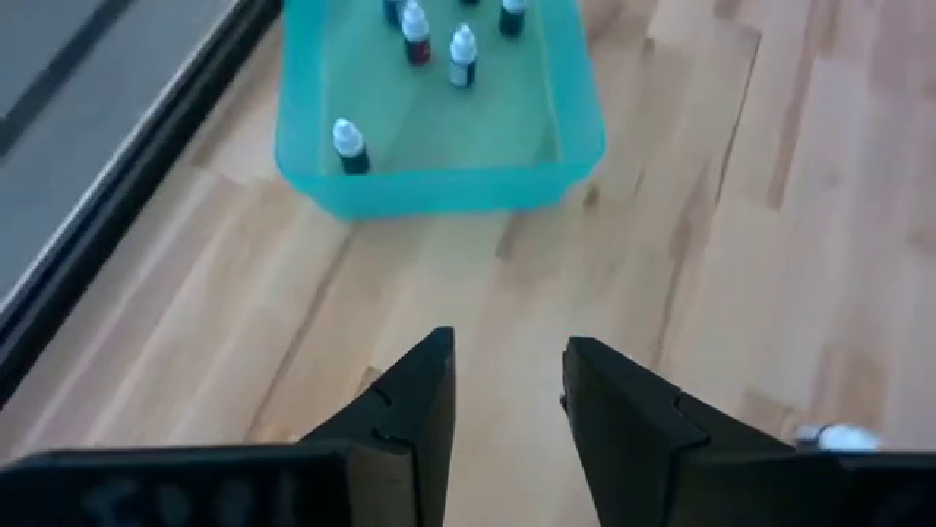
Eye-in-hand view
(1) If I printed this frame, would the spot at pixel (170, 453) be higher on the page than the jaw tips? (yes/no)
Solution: No.
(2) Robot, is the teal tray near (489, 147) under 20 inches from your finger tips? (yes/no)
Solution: Yes.
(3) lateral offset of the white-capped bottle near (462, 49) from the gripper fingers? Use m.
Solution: 0.017 meters to the left, more or less.
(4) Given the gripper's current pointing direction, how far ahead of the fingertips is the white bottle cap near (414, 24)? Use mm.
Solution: It's 265 millimeters.
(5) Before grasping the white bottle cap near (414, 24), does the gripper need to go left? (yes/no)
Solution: Yes.
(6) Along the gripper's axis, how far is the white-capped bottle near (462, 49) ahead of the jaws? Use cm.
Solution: Approx. 25.3 centimeters.
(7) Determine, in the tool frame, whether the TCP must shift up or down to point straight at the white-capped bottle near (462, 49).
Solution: Go up.
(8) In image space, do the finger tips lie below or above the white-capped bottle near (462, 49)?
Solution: The finger tips appear below the white-capped bottle near (462, 49) in the frame.
